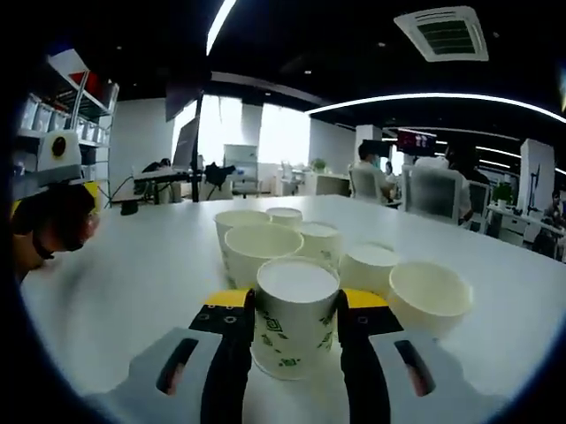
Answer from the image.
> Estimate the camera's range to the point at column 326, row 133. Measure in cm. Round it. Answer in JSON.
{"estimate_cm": 593}
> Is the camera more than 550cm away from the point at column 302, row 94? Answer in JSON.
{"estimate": false}
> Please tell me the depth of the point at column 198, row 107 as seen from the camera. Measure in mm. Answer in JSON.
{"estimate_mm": 751}
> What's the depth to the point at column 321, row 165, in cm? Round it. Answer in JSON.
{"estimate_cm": 439}
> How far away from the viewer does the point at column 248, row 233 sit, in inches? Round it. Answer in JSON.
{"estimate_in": 7}
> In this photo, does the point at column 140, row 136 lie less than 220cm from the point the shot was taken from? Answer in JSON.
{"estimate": false}
